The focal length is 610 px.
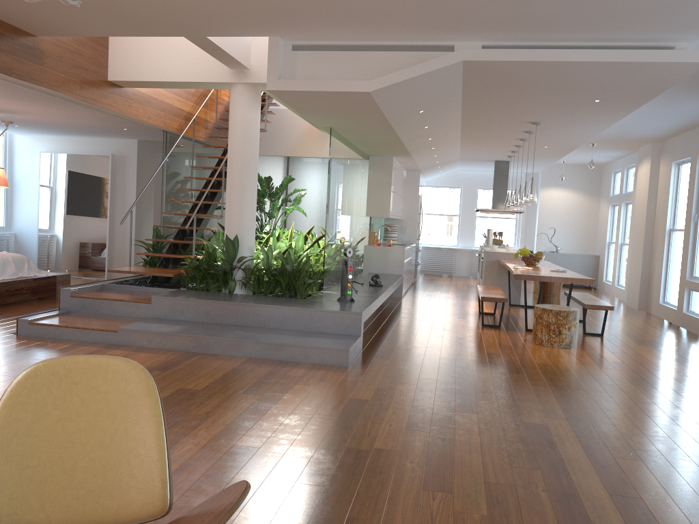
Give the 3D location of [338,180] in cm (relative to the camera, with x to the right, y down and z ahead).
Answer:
(-14, -101, 752)

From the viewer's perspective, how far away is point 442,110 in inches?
258

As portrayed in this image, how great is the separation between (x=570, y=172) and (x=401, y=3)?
10542mm

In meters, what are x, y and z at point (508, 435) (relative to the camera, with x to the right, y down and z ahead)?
(0.94, 1.02, 3.57)

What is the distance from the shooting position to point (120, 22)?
488 centimetres

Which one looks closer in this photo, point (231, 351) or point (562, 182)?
point (231, 351)

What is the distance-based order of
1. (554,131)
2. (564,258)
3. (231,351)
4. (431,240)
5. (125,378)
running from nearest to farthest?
1. (125,378)
2. (231,351)
3. (554,131)
4. (564,258)
5. (431,240)

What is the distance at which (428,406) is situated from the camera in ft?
13.3

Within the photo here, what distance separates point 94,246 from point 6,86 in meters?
4.43

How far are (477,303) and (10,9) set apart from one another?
7.22 meters

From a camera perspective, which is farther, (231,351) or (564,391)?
(231,351)

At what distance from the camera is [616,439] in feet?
11.8

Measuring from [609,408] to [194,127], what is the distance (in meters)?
6.55

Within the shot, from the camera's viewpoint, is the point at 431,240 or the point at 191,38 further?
the point at 431,240

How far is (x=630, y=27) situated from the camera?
4359 millimetres

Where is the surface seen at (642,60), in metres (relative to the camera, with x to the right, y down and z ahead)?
(2.21, -1.52, 4.57)

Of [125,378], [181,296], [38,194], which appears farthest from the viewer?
[38,194]

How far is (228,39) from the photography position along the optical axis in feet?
18.5

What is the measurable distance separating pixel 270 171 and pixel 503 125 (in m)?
4.57

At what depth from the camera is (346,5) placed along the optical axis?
4227mm

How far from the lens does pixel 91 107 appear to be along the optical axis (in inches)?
260

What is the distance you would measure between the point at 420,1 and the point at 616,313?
687cm

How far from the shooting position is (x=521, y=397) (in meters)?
4.39
